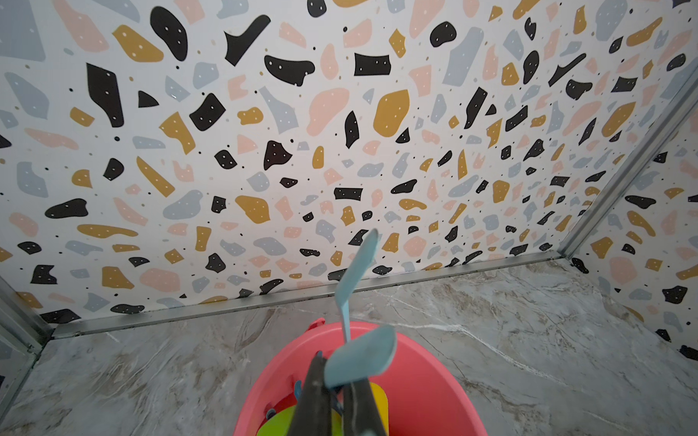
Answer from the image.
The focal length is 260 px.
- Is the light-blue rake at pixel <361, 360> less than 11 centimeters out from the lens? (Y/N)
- Y
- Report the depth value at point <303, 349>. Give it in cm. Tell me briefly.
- The scene depth at point <303, 349> is 25.6 centimeters.
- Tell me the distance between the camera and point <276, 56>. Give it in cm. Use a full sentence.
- Seen from the camera, point <276, 56> lies at a depth of 30.5 centimeters.
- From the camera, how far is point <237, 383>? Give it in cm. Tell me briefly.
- The camera sees point <237, 383> at a depth of 37.5 centimeters.
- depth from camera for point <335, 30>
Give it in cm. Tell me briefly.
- The scene depth at point <335, 30> is 30.9 centimeters.
